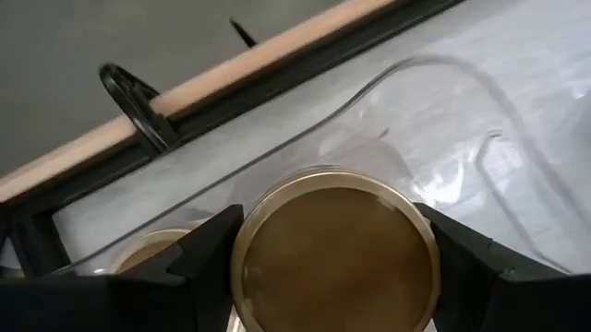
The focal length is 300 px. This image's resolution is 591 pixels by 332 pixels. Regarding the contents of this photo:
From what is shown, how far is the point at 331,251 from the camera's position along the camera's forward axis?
0.09m

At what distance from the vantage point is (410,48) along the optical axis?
9.23 inches

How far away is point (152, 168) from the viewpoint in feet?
0.77

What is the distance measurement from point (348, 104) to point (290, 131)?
5.0 centimetres

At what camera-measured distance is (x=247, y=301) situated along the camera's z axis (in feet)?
0.28

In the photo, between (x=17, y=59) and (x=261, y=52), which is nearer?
(x=261, y=52)

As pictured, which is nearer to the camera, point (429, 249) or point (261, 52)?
point (429, 249)

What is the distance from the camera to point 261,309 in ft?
0.28

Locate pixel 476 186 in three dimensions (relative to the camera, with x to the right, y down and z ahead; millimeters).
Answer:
(135, 14, 224)

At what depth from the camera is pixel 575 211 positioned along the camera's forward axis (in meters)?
0.22

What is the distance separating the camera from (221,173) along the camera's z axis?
23.2cm

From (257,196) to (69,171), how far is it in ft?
0.46

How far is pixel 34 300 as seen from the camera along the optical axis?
3.3 cm

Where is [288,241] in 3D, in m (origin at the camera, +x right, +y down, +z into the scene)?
(-0.003, 0.021, 0.087)

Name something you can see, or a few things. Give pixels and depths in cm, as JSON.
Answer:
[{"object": "tan lid", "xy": [334, 251], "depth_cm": 8.7}]

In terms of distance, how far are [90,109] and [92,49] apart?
57 mm
